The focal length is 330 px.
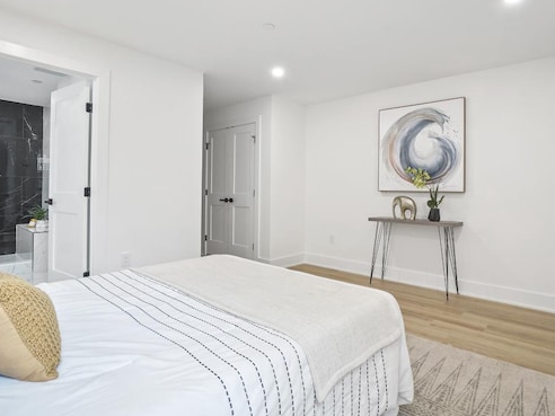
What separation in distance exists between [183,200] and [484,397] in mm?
3188

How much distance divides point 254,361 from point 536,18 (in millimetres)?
3131

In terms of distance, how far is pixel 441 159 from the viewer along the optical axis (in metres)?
3.65

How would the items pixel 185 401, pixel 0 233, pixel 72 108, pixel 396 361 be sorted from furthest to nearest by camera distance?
1. pixel 0 233
2. pixel 72 108
3. pixel 396 361
4. pixel 185 401

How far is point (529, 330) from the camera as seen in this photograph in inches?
99.3

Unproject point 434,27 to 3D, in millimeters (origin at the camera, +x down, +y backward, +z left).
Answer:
(-1486, -2609, -1300)

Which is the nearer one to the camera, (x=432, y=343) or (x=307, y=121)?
(x=432, y=343)

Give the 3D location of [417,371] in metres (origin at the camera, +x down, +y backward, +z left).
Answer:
(1.03, -1.98, -0.88)

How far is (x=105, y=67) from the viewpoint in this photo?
126 inches

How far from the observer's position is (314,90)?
14.4 feet

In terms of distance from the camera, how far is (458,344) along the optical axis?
2.33 meters

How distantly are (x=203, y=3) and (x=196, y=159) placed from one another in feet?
5.55

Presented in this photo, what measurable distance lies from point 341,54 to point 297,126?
186cm

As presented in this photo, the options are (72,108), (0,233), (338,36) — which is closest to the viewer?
(338,36)

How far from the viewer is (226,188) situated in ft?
17.9

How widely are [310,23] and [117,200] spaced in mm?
2361

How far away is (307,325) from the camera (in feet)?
4.10

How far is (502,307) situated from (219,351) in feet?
10.5

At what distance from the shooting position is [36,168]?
596cm

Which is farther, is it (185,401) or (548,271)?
(548,271)

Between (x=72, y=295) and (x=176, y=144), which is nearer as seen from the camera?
(x=72, y=295)

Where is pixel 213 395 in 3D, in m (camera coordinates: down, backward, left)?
(0.50, -0.89, 0.16)

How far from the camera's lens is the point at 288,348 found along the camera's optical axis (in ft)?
3.60
